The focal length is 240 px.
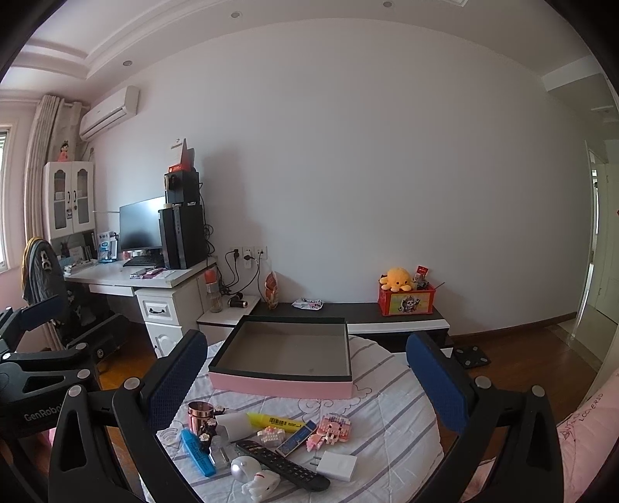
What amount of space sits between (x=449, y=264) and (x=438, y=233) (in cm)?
23.8

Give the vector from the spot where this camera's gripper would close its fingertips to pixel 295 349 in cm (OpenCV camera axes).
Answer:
(-2.5, 17.2, 43.4)

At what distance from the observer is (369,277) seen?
4.994 feet

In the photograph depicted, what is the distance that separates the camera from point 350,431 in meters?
0.307

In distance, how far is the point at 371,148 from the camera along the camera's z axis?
1331 millimetres

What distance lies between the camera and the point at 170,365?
0.247ft

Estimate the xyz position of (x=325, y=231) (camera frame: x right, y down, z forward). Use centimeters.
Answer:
(12.5, -21.2, 148.1)

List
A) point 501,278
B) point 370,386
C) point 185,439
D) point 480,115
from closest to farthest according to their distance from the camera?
point 185,439, point 370,386, point 480,115, point 501,278

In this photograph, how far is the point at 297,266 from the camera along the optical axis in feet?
5.093

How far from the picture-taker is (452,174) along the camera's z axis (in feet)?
4.265

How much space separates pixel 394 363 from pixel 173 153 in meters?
1.562

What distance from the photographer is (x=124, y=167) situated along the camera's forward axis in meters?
1.517

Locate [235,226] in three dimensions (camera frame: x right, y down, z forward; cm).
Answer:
(-46.4, -25.7, 153.2)

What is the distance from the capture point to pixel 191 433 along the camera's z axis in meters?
0.291

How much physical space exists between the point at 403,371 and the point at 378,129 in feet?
4.617

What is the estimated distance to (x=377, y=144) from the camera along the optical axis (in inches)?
51.96

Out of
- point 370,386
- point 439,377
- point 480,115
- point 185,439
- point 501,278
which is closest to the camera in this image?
point 439,377

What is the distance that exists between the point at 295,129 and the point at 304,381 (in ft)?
4.717

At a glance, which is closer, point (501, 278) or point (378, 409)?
point (378, 409)

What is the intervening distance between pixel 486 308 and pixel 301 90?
2119 mm

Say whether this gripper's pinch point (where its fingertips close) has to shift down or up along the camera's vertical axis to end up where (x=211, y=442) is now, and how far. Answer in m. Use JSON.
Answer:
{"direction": "down", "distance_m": 0.245}

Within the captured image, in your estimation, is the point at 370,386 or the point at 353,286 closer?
the point at 370,386

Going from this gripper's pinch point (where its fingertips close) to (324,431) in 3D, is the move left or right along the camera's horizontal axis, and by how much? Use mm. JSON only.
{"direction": "right", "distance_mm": 29}

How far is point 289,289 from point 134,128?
195.6 cm

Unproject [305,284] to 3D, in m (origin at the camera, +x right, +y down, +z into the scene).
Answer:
(0.002, 0.128, 1.580)

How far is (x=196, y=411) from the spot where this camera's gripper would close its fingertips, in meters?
0.319
